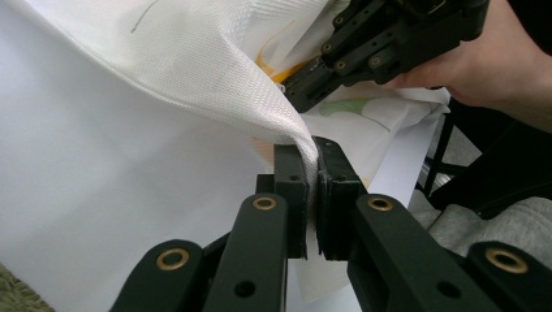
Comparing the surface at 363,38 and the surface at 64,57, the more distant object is the surface at 363,38.
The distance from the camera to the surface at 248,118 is 10.2 cm.
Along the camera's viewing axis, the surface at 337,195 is 8.2 cm out.
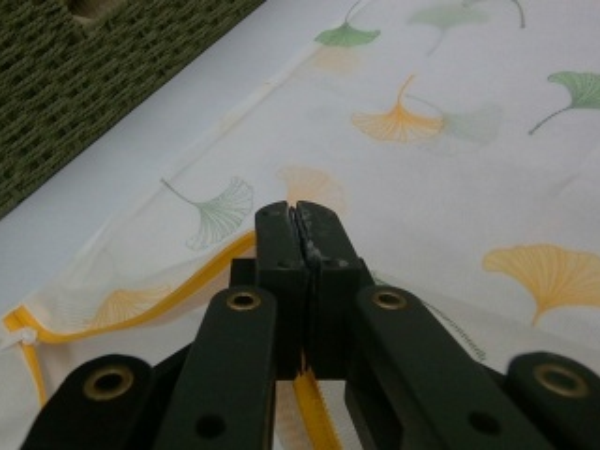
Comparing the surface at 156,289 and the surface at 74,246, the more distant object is the surface at 74,246.
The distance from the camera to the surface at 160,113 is 32.3 cm.
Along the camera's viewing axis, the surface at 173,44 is 33.4 cm out.
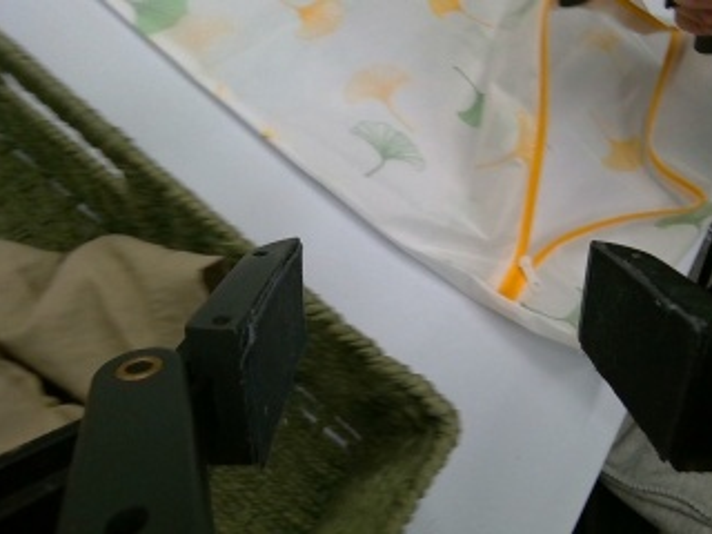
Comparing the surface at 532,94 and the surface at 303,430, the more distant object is the surface at 532,94.
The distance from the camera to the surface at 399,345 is 28.4 cm.
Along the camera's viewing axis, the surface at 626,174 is 37.4 cm out.
